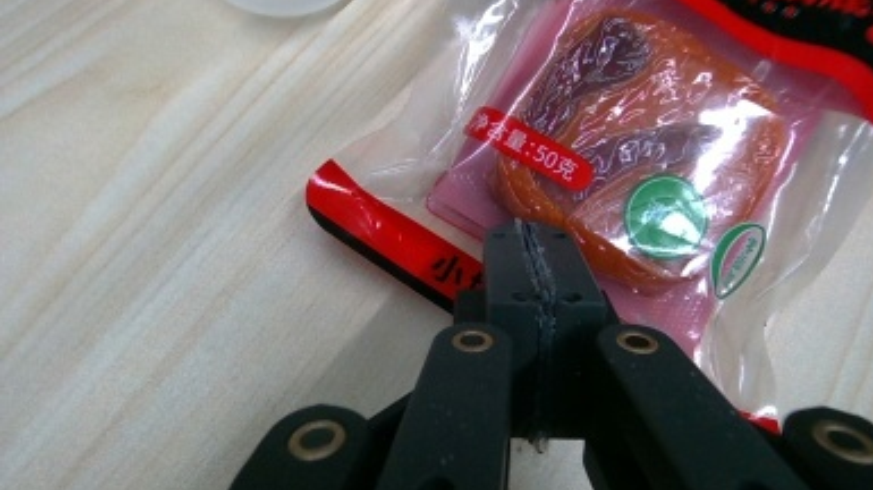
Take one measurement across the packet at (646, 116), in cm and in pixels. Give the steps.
True size ~ 12.7 cm
Endpoints: (438, 43), (867, 194)
Apparent size = sqrt((867 - 438)**2 + (194 - 43)**2) = 455 px
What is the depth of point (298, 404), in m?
0.108
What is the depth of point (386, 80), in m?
0.134
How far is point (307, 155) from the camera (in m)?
0.125
